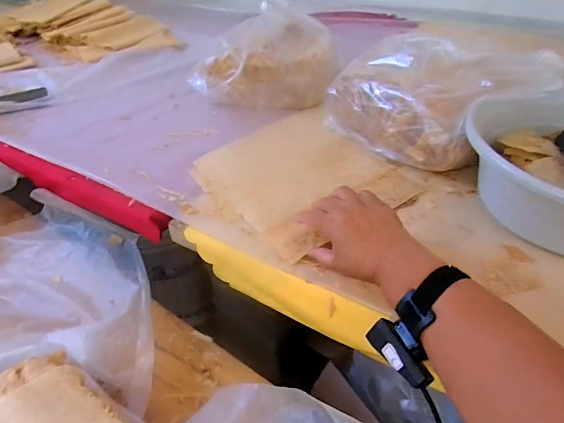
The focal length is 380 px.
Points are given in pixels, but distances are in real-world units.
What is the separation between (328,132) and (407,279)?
0.417m

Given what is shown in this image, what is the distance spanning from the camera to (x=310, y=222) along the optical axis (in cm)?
47.7

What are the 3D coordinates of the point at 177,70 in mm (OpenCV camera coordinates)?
(-299, -404, 1103)

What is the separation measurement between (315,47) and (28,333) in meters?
0.686

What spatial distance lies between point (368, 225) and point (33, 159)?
647mm

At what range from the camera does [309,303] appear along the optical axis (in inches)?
18.79

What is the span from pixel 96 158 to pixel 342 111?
0.469 metres

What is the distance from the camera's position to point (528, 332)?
0.283 metres

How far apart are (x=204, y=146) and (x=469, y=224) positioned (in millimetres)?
485

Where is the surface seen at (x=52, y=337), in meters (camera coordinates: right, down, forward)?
(-0.289, 0.158, 0.492)

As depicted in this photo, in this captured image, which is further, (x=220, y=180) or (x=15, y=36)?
(x=15, y=36)

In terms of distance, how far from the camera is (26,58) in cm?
114.8

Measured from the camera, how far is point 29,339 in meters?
0.502

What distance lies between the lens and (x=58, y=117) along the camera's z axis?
87.1 centimetres

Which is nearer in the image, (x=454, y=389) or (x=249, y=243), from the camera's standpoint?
(x=454, y=389)

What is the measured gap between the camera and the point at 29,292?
0.606 metres

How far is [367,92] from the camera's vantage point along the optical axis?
2.099ft

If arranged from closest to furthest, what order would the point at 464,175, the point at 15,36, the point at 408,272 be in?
the point at 408,272 → the point at 464,175 → the point at 15,36

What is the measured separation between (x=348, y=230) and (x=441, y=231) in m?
0.170

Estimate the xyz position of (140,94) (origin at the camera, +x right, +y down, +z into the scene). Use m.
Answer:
(-0.345, -0.286, 0.948)

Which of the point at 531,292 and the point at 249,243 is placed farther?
the point at 249,243

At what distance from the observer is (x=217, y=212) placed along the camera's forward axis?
58.0 cm

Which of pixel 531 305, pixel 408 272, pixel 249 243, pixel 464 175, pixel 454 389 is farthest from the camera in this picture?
pixel 464 175
